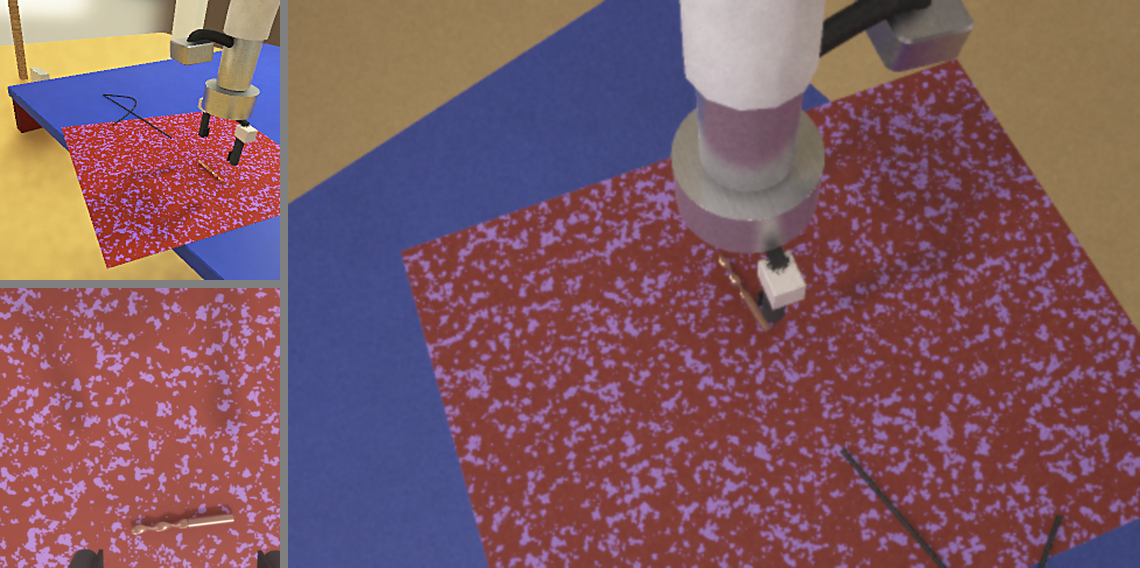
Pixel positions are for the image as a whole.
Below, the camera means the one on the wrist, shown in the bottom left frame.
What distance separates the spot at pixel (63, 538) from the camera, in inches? 9.0
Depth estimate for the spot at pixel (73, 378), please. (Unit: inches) 8.4
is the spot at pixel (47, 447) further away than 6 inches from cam Yes.
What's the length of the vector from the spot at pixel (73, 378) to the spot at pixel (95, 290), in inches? 2.2
